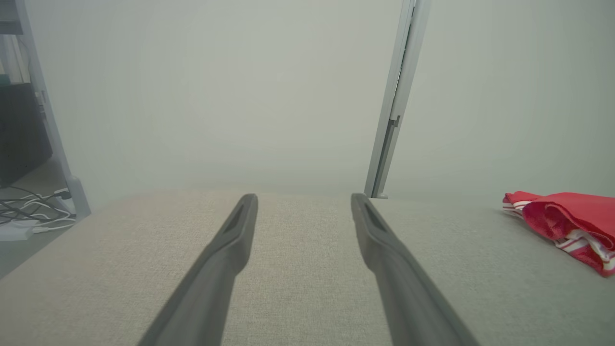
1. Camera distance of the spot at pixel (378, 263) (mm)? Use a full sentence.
The spot at pixel (378, 263) appears at a camera distance of 75 mm.
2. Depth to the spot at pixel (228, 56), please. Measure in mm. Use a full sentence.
From the lens, the spot at pixel (228, 56) is about 590 mm away.
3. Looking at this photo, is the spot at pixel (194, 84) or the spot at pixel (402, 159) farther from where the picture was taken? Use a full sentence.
Depth comparison of the spot at pixel (194, 84) and the spot at pixel (402, 159): the farther is the spot at pixel (402, 159).
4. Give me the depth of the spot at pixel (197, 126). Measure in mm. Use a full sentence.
Along the camera's viewing axis, the spot at pixel (197, 126) is 653 mm out.
